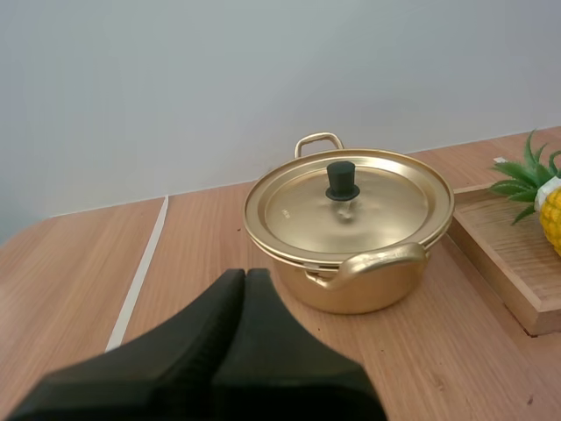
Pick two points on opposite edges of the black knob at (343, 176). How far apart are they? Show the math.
Real size ≈ 3.1 cm
Edges: (343, 161), (343, 200)
Size in the image = 200 - 161 = 39 px
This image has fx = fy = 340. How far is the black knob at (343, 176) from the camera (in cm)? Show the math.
Depth = focal length · real size / size in the image = 340 · 3.1 / 39 = 27.0 cm
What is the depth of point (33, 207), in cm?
49.3
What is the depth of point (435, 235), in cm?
23.1
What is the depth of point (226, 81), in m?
0.426
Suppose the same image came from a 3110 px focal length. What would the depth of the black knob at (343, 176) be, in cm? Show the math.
Depth = focal length · real size / size in the image = 3110 · 3.1 / 39 = 247.2 cm
